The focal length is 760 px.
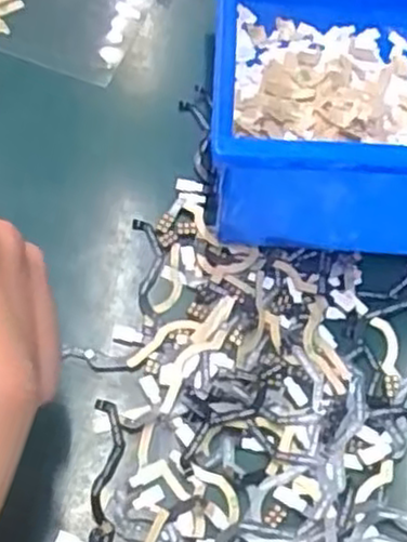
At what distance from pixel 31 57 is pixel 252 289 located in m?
0.150

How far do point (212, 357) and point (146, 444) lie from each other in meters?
0.040

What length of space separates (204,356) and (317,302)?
0.049 metres

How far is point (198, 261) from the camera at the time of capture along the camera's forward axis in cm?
30.0

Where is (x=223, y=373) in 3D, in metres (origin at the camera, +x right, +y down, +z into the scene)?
(0.007, 0.037, 0.278)

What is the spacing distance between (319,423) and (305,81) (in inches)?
5.94

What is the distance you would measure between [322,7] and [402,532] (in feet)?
0.730

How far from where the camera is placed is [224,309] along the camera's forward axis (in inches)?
11.32

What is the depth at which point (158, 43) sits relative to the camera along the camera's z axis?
35.7 cm

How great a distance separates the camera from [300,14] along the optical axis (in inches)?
13.82

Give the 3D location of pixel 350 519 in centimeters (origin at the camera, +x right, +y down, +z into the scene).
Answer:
(4.8, 8.3, 25.9)

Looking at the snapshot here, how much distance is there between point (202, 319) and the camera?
286 millimetres

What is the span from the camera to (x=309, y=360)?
11.13 inches

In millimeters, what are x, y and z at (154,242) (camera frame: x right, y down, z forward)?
(-20, -11, 304)

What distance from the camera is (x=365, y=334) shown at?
29.4cm

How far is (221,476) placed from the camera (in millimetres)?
263

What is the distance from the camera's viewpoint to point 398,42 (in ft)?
1.162

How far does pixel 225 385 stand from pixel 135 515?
2.18 inches
